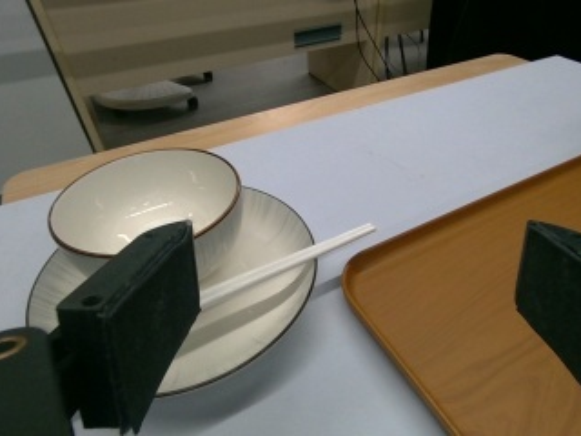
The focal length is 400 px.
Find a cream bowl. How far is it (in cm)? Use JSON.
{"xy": [157, 188], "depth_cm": 28.5}
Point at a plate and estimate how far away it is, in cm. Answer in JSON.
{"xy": [236, 329], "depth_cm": 24.6}
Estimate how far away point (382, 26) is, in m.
1.587
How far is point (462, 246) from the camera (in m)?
0.305
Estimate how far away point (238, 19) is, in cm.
130.8
